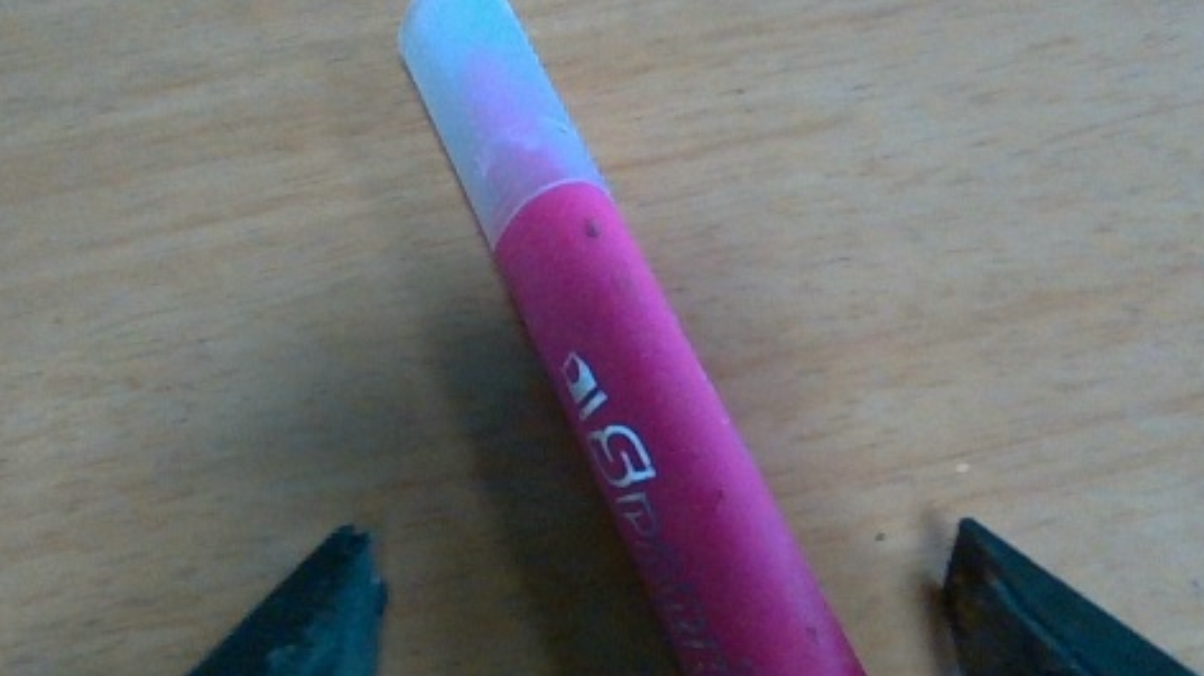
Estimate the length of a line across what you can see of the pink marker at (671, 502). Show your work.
True size ≈ 1.4 cm
Edge pixels: (620, 530), (751, 460)
Size in the image = sqrt((751 - 620)^2 + (530 - 460)^2) = 149 px
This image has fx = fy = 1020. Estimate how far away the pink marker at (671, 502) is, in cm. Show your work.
Depth = focal length * true size / size in the image = 1020 * 1.4 / 149 = 9.6 cm
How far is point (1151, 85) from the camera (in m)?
0.13
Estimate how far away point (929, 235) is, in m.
0.12
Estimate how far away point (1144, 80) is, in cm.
13.1
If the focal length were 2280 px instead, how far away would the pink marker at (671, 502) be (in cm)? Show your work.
Depth = focal length * true size / size in the image = 2280 * 1.4 / 149 = 21.4 cm
